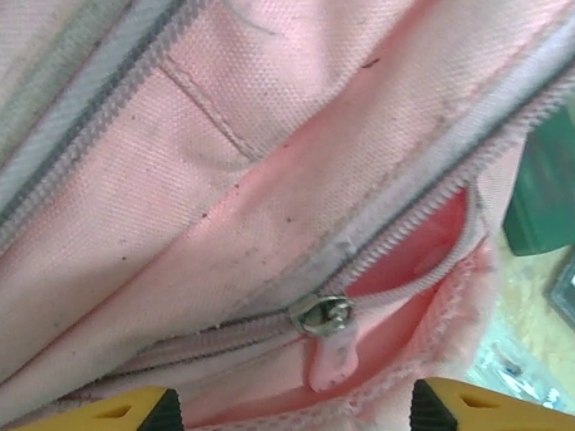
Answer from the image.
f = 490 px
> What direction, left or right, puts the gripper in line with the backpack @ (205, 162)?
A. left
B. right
A
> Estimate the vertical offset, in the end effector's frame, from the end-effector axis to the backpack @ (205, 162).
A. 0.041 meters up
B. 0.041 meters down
A
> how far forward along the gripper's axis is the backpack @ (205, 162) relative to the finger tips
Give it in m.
0.021 meters.
